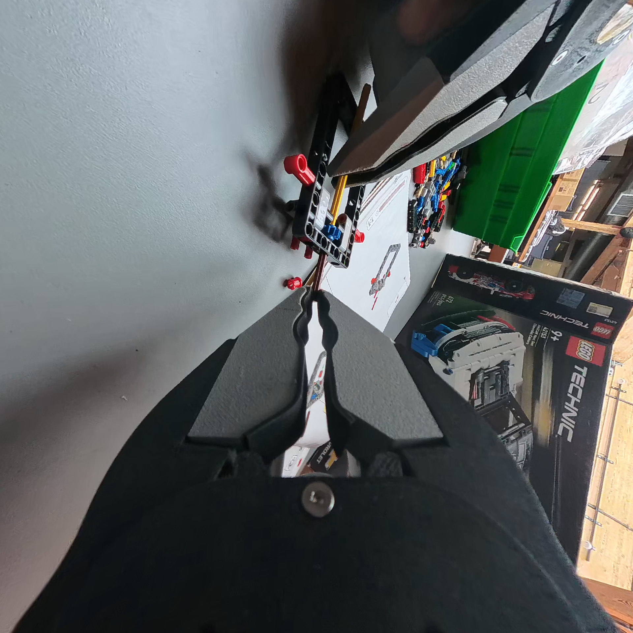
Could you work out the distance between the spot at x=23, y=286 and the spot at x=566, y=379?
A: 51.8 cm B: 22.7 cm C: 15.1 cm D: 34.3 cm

A

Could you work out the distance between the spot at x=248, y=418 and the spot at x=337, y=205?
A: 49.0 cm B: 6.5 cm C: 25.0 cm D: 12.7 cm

D

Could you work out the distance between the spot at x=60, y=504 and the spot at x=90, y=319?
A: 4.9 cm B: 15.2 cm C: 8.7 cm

C

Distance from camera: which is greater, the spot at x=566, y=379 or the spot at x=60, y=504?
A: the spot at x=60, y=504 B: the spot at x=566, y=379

B

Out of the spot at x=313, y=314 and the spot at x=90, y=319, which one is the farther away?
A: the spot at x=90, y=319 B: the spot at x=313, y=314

B

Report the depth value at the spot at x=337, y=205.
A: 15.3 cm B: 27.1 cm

A

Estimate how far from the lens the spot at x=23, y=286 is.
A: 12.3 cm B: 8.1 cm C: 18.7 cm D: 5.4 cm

B

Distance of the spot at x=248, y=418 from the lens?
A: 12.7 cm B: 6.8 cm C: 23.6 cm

B

